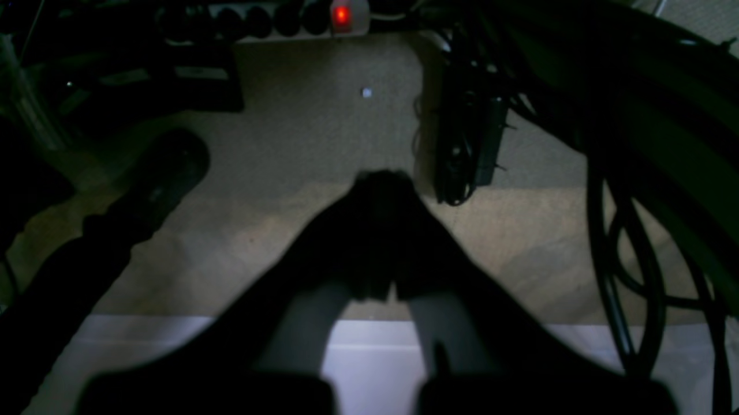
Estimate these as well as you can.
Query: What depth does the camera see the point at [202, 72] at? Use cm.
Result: approx. 58.6 centimeters
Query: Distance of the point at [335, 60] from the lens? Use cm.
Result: approx. 60.2 centimeters
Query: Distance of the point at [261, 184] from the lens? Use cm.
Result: approx. 78.4 centimeters
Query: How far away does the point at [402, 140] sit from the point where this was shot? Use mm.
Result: approx. 702 millimeters
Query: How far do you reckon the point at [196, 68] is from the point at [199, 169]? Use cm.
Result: approx. 24.3 centimeters
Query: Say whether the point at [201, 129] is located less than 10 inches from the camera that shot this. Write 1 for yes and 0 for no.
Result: 0
